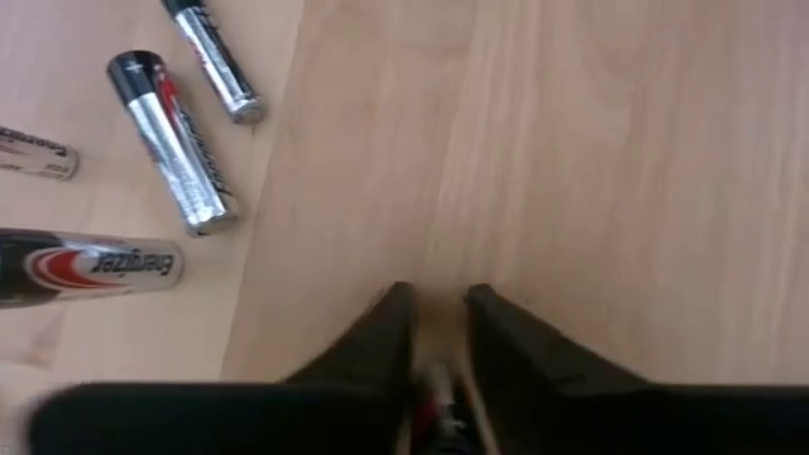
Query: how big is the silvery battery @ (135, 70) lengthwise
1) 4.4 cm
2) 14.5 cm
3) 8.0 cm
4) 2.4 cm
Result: 1
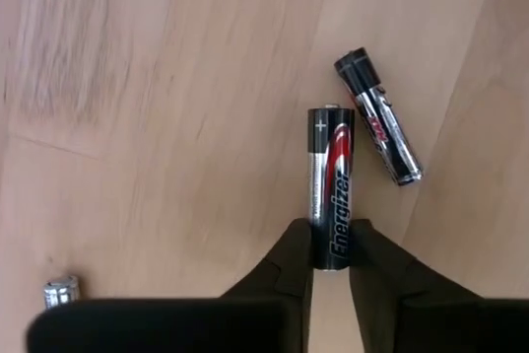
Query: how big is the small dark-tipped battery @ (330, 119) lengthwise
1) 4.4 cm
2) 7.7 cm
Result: 1
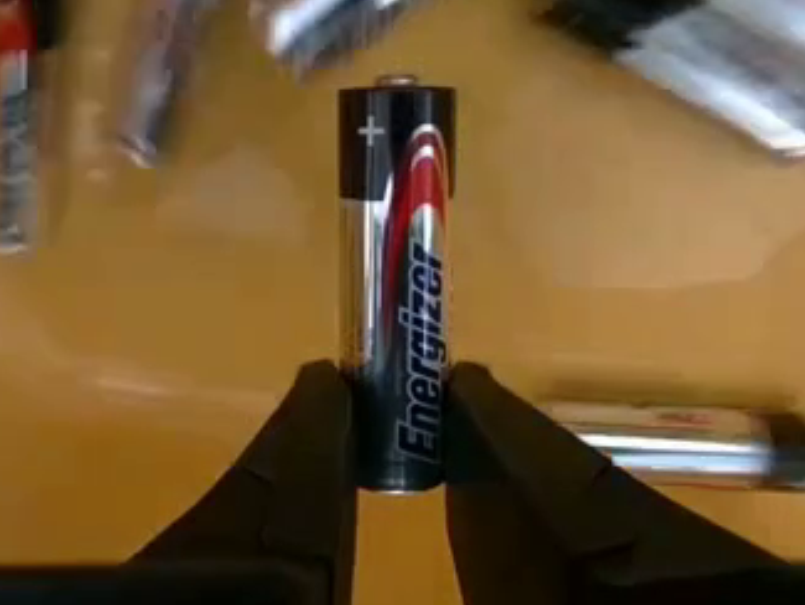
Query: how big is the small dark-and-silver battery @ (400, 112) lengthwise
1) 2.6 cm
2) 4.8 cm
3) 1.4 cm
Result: 2
